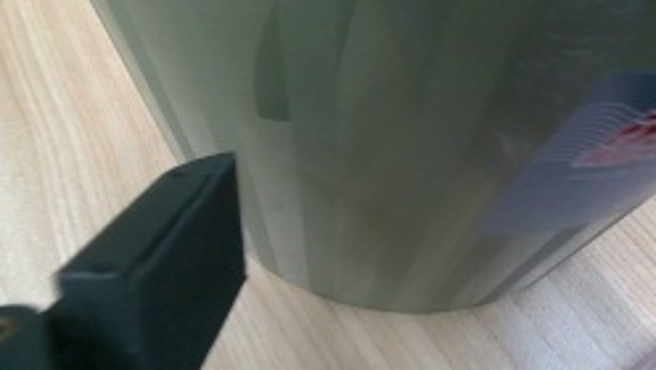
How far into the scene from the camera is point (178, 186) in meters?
0.086

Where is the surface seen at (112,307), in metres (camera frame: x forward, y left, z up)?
(0.066, 0.023, -0.013)

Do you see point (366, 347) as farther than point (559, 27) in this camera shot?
Yes

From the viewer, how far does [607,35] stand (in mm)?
63

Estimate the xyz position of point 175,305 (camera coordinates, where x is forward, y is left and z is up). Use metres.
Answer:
(0.075, 0.018, -0.015)

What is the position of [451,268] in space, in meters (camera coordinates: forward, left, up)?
(0.138, -0.030, -0.020)

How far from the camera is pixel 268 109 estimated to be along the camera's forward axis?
98 mm

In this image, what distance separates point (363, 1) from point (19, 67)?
0.610ft

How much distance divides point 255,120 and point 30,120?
0.139 meters

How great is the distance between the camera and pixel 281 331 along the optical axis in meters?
0.173

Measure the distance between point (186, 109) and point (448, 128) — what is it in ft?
0.179

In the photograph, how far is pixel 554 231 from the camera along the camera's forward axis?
0.385 feet

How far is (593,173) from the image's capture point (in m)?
0.092

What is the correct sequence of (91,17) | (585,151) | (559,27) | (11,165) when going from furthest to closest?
(91,17) > (11,165) > (585,151) > (559,27)

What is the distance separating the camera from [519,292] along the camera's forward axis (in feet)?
0.586

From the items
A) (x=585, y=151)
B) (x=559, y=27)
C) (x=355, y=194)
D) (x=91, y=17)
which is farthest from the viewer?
(x=91, y=17)

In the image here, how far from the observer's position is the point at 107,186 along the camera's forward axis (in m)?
0.194

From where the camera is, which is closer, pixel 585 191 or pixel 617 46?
pixel 617 46

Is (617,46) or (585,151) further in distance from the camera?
(585,151)

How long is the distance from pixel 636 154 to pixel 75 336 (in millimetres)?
82

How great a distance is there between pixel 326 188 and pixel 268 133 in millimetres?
25

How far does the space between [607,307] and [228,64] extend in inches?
5.75

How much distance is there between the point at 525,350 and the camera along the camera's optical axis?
0.170m
